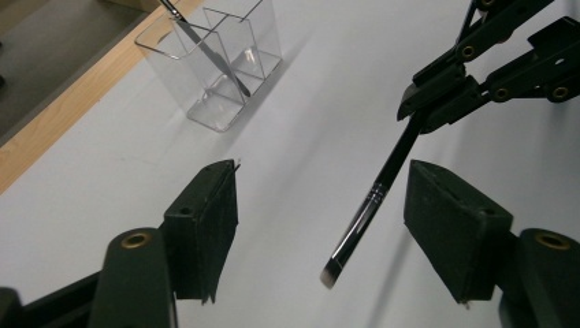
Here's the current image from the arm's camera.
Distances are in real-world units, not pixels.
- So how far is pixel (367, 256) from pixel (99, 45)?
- 174.3 cm.
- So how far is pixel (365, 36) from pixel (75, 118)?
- 39.1 cm.
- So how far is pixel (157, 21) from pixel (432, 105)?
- 24.2 cm.
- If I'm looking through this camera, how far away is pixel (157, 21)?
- 26.5 cm.
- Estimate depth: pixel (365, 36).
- 36.5 cm.
